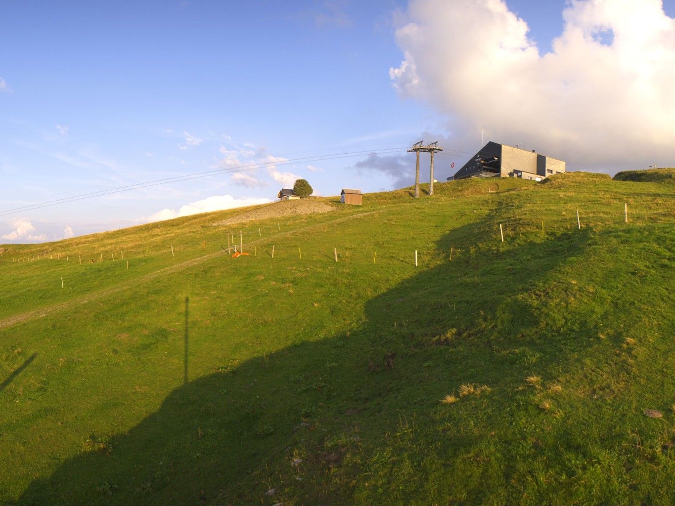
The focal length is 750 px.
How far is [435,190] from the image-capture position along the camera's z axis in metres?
80.2

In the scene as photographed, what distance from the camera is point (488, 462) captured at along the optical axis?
16544 millimetres

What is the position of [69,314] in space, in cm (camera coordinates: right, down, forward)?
(-988, 256, 3747)

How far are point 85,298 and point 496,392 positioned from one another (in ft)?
85.6

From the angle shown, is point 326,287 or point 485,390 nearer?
point 485,390

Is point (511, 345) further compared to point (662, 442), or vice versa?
point (511, 345)

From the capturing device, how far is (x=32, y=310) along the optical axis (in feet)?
136

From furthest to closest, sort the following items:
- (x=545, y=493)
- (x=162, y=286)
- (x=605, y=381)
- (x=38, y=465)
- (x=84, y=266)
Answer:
1. (x=84, y=266)
2. (x=162, y=286)
3. (x=38, y=465)
4. (x=605, y=381)
5. (x=545, y=493)

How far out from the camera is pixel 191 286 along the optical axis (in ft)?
129

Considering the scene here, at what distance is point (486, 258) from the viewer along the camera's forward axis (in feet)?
129

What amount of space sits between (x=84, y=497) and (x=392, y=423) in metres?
7.49

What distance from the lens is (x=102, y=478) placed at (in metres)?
22.4

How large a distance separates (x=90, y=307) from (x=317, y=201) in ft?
149

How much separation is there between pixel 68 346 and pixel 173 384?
19.3 ft

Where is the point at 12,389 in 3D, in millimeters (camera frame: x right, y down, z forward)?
(-9198, 4322, 29066)

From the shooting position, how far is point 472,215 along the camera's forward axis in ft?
183

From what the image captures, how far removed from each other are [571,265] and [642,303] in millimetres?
5672

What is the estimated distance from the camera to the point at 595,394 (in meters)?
19.2

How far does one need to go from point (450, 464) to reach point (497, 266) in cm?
2079

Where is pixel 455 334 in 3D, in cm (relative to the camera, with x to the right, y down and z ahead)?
(440, 292, 2704)

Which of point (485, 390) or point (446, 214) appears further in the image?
point (446, 214)

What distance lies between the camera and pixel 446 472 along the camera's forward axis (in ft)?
54.5

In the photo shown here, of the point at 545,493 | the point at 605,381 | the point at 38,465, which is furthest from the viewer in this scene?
the point at 38,465
